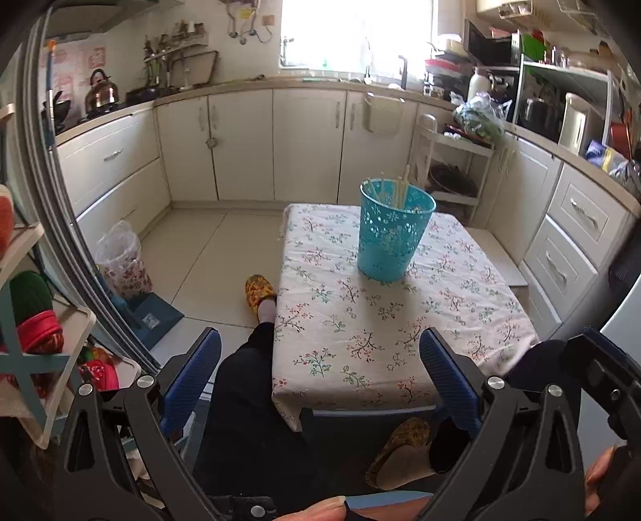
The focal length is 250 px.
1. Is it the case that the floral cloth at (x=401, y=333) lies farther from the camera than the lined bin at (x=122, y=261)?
no
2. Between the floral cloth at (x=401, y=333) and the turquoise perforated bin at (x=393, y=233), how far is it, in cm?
about 16.0 cm
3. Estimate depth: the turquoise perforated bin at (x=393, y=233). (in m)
about 0.379 m
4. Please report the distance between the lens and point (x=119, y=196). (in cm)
about 91.7 cm
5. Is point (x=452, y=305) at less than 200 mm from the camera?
no
